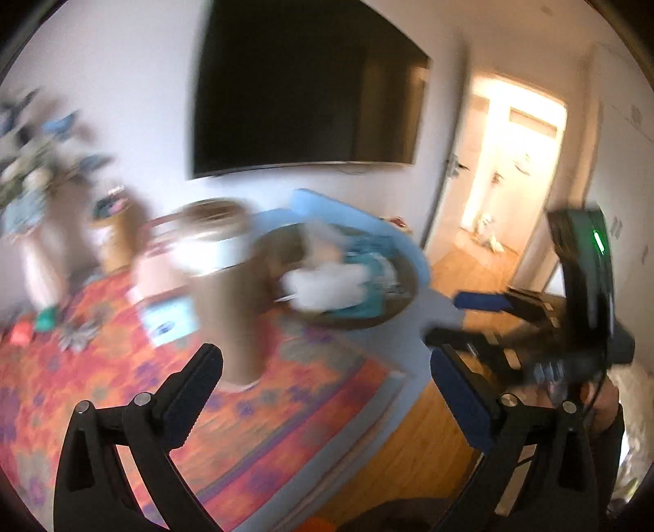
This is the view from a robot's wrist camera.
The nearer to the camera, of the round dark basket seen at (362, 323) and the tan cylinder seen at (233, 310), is the tan cylinder.
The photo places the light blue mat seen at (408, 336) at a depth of 370 mm.
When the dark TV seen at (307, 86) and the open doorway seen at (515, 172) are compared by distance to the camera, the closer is the dark TV.
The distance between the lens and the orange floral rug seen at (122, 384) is 216 mm.
